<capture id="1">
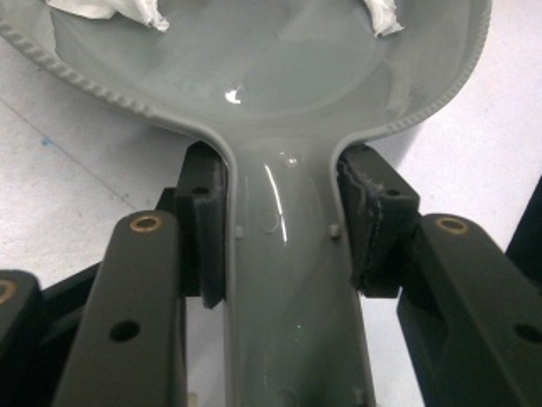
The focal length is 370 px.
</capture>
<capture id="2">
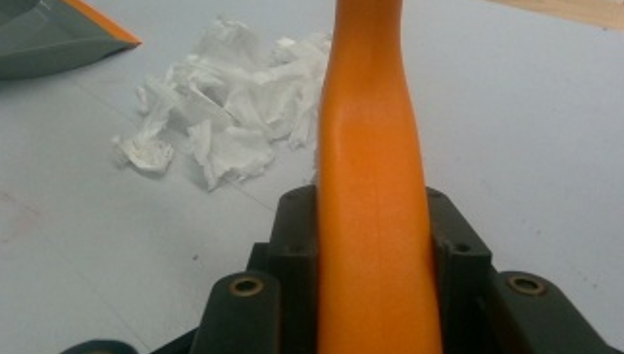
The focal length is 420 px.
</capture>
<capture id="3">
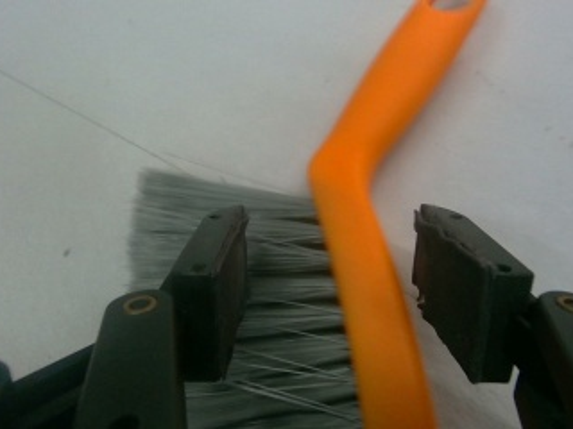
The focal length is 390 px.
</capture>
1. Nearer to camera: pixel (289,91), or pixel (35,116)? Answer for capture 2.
pixel (289,91)
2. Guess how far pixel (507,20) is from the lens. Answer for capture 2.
about 14.3 inches
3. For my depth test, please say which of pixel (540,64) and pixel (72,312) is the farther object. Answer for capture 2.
pixel (540,64)
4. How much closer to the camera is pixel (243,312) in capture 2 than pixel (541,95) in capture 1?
4.6 inches
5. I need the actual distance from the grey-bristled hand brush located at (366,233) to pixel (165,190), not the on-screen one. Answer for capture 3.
about 3.2 inches
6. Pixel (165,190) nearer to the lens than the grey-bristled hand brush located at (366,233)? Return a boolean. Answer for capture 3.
false
